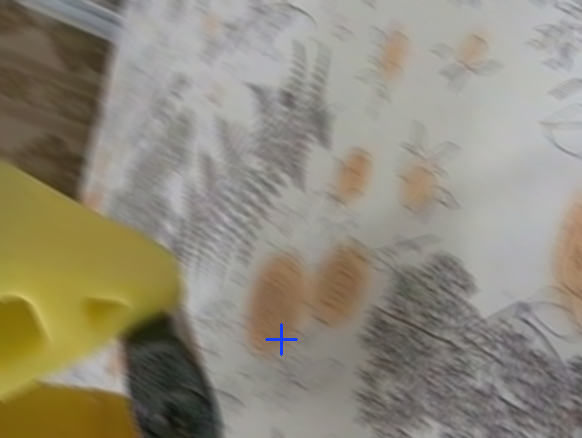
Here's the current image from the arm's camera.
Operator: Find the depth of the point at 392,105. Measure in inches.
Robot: 9.9
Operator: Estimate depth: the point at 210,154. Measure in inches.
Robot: 15.1
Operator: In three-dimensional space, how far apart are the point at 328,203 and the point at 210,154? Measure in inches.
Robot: 5.2
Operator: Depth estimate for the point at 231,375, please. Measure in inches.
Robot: 11.4
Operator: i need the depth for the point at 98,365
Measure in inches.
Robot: 17.4
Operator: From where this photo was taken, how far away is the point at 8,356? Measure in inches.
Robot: 3.9
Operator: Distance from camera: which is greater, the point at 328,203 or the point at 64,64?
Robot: point at 64,64
